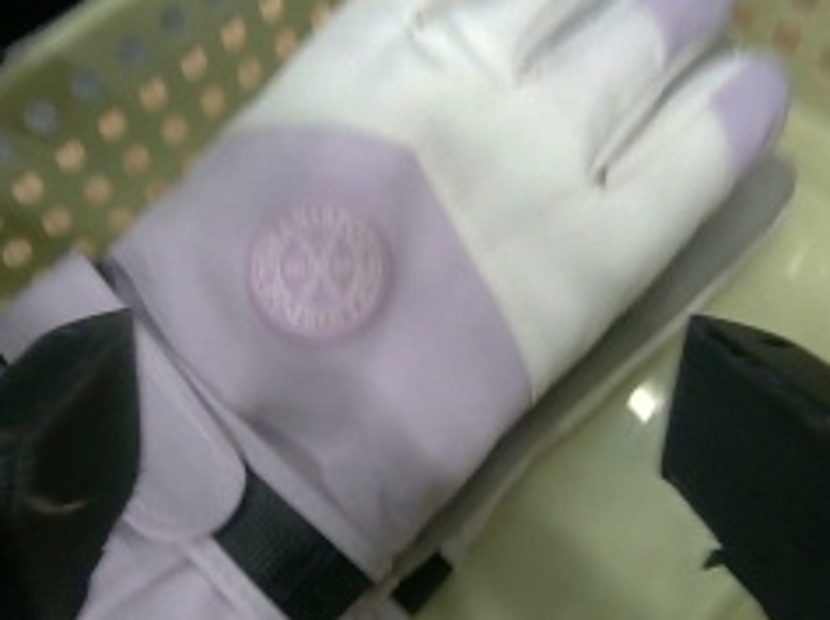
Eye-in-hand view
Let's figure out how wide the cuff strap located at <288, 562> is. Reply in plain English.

Somewhere near 0.6 inches.

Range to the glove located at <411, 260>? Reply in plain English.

The camera is 6.4 inches from the glove located at <411, 260>.

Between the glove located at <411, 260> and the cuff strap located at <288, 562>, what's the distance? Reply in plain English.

2.6 inches

